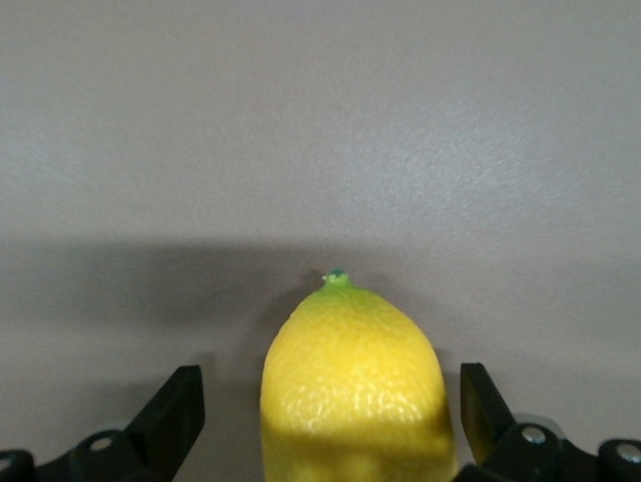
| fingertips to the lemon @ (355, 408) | 5.4 cm |
